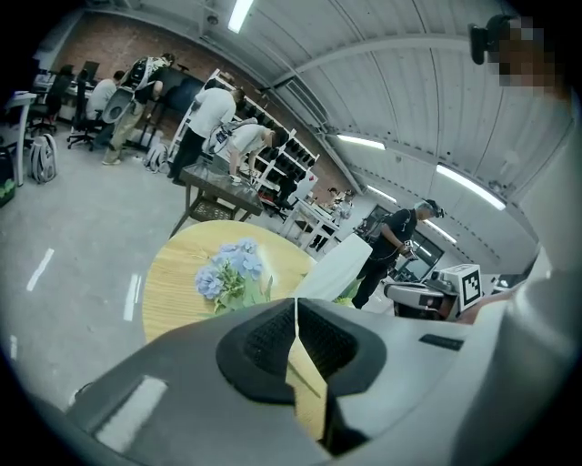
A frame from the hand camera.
Distance of the point at <227, 277> from the lens? 0.17 meters
Would you say the hydrangea seen at <231, 270> or the point at <285, 176> is farther from the camera? the point at <285, 176>
please estimate depth for the point at <396, 177> 3.19 meters
If I'm looking through this camera, how far away is the point at <270, 192>? 3.57 meters
Which one is deeper in the image, the point at <358, 187> or the point at <185, 202>? the point at <358, 187>
Estimate the camera's range to the point at <258, 221>. 2.58 meters
